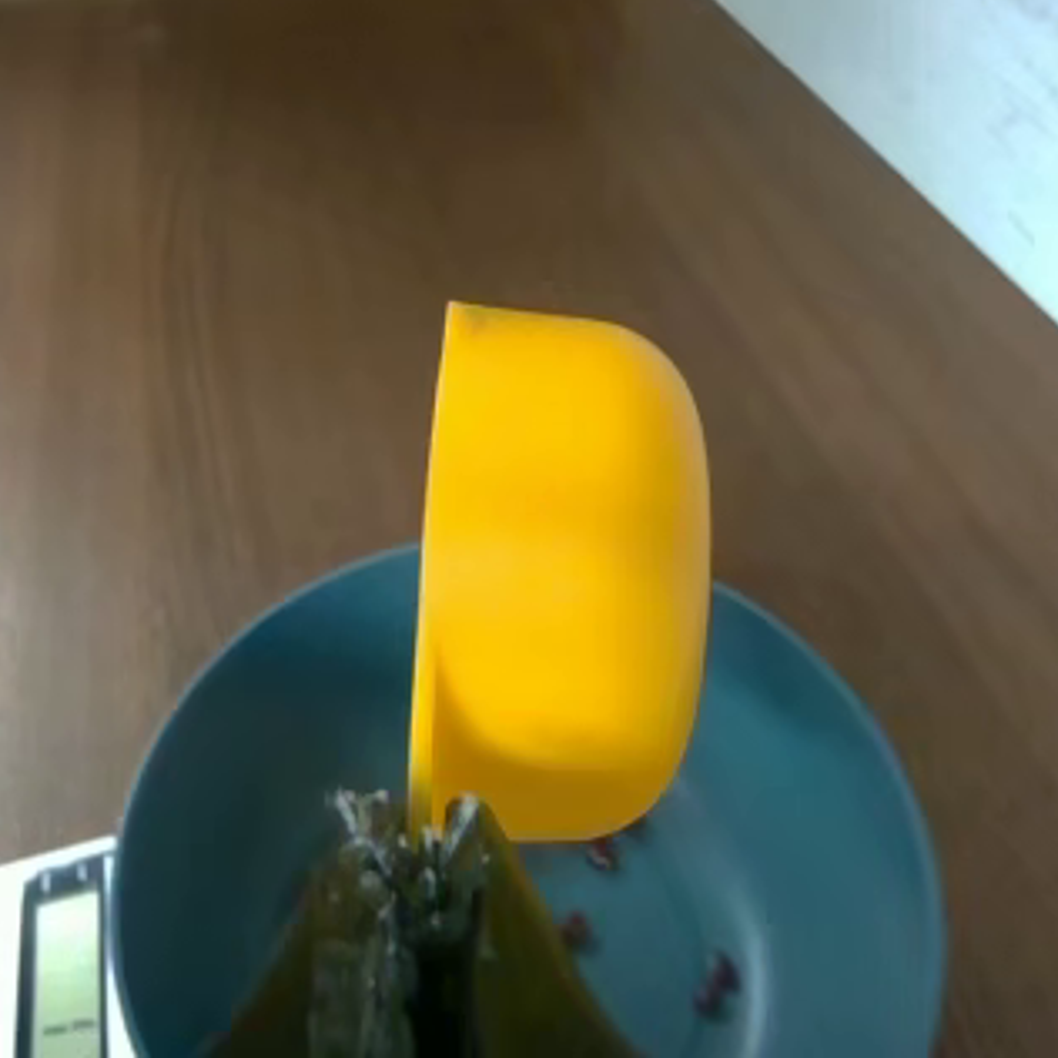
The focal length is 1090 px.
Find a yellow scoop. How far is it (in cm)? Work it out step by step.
Pixel: (567, 534)
Endpoints: (424, 568), (709, 585)
Size in pixels = √((709 − 424)² + (585 − 568)²) = 286 px
Physical size ≈ 3.1 cm
Distance from the camera = focal length × physical size / size in pixels = 1090 × 3.1 / 286 = 11.8 cm
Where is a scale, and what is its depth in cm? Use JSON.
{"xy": [31, 986], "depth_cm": 28.9}
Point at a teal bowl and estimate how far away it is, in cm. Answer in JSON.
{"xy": [775, 862], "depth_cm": 26.2}
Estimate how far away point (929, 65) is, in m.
0.582
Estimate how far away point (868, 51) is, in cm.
63.5
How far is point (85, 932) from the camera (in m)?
0.298
